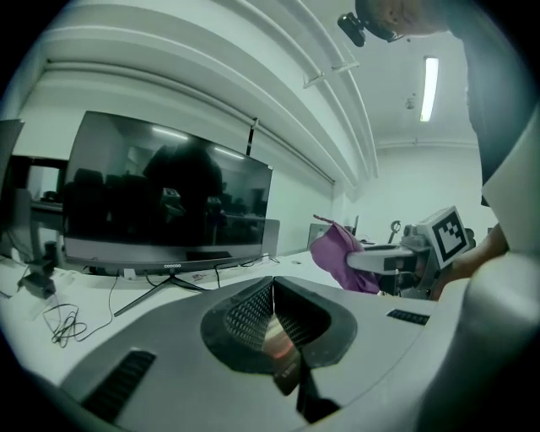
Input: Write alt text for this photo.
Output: A fisheye view of a white desk with a black monitor, loose cables and a person holding a gripper with purple cloth.
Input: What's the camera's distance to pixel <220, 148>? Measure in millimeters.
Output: About 333 mm.
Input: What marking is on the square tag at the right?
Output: a black and white blocky pattern
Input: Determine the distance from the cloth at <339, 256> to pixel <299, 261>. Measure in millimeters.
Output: About 654 mm apart.
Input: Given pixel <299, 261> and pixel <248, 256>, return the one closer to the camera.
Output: Should be pixel <248, 256>.
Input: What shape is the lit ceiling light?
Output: long and narrow
